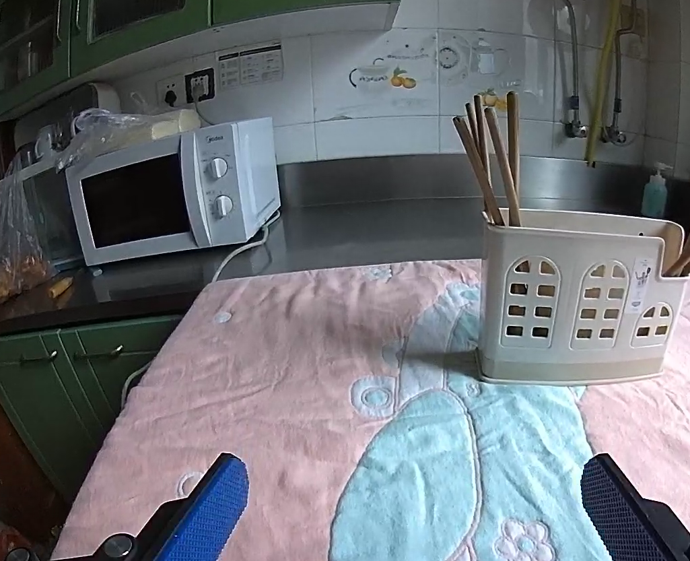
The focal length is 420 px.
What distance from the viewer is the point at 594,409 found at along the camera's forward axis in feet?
0.946

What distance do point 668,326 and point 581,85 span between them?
965 mm

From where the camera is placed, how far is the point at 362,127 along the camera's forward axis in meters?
1.062

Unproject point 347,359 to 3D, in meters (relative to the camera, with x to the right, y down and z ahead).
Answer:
(0.002, 0.077, 0.400)

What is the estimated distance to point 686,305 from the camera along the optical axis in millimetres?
427

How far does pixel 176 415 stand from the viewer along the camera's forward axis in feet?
1.130

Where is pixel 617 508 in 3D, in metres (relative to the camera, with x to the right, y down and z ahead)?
(0.063, 0.053, 0.071)

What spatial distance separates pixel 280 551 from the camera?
0.214 m

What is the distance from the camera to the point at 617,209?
97.0 cm

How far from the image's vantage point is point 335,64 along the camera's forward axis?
0.996 m

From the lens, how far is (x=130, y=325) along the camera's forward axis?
0.695 metres

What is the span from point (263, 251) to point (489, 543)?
0.678 metres

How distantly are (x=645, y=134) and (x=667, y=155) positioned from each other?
0.116 m

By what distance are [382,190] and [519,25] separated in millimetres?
616

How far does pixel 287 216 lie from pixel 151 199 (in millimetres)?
362

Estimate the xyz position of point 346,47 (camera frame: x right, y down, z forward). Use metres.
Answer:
(-0.021, -0.617, 0.976)

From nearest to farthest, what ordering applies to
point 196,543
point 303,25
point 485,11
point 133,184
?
1. point 196,543
2. point 133,184
3. point 303,25
4. point 485,11

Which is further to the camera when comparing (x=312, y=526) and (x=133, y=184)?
(x=133, y=184)

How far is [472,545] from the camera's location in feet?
0.663

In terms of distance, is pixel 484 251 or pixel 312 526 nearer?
pixel 312 526

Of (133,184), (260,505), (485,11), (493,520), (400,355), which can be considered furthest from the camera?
(485,11)

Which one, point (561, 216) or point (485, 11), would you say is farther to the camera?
point (485, 11)

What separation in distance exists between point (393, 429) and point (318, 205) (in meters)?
0.891
